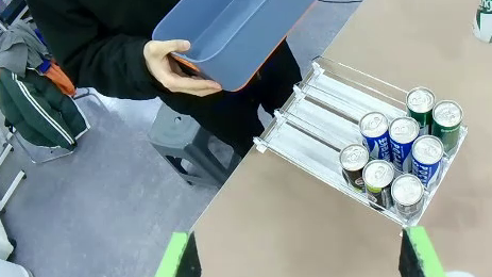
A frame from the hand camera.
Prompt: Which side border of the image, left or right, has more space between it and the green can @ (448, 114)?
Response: Left.

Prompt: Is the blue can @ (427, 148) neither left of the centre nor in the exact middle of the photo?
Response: Yes.

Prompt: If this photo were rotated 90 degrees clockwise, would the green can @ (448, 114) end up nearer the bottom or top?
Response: Bottom.

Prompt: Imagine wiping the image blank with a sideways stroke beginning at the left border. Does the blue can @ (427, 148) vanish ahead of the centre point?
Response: No.

